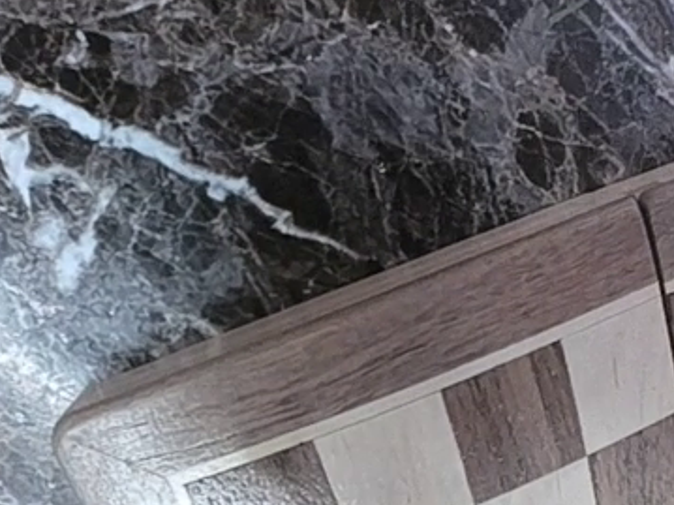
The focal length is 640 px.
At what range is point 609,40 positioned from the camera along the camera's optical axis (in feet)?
0.52

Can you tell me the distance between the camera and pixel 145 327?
0.15m

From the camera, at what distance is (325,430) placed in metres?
0.13

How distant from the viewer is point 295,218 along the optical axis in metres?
0.15

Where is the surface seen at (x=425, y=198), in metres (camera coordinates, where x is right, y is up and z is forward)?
(0.022, 0.013, 0.156)

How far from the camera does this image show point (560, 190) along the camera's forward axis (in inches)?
6.33

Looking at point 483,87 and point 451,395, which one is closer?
point 451,395

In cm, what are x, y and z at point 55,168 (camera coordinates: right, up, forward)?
(-6.7, 2.2, 14.5)

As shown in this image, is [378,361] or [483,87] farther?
[483,87]

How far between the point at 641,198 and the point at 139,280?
4.72 inches

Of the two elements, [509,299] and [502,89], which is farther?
[502,89]

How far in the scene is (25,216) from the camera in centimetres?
14.5

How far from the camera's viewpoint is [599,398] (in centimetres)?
14.0

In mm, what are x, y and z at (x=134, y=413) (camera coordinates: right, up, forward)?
(-43, -34, 128)

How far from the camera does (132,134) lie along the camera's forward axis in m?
0.15

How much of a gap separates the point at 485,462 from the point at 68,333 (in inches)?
4.13

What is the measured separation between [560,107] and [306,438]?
10.4 centimetres

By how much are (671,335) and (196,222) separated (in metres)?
0.12

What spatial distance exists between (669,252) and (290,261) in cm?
9.1

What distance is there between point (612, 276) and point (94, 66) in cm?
13.0

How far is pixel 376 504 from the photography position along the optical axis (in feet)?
0.45
